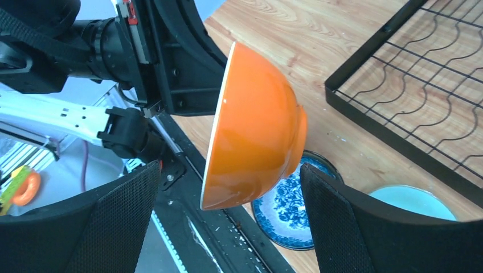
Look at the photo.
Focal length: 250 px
Operator: Report fingertip-to-blue floral bowl at x=279, y=207 range. Reply in plain English.
Robot: Something like 24.3 cm.
